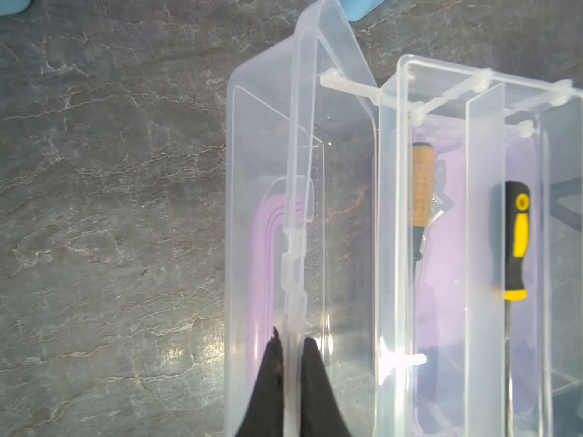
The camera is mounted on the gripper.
So how far away from us is point (191, 212) in this picture? 237 mm
So how far away from us is point (198, 133) in this picture? 239 mm
So how far away from us is point (281, 393) in this picture? 71 mm
So how far away from us is point (455, 56) in this picture? 324 mm
So how far away from us is point (125, 279) in this picture? 223 mm
So how far away from us is point (280, 359) in this picture? 82 mm
What is the depth value of point (465, 48)? 329 mm
What's the length of the vector from point (465, 48) to point (455, 56)? 22 mm
